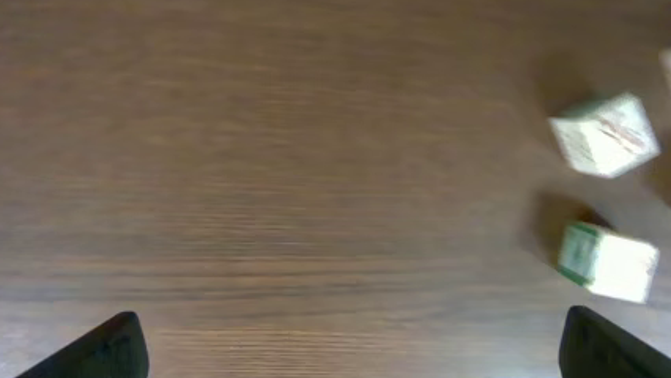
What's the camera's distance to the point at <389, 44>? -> 25.4 cm
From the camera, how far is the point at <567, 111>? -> 26.6 cm
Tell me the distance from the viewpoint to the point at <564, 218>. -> 27.3 cm
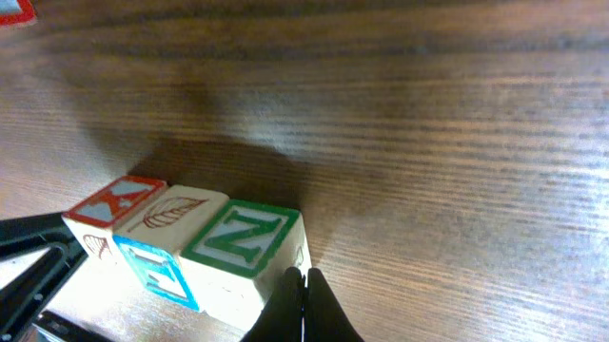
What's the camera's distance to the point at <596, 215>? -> 6.6 cm
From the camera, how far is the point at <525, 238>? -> 7.5 cm
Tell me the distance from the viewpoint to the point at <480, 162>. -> 7.0 cm
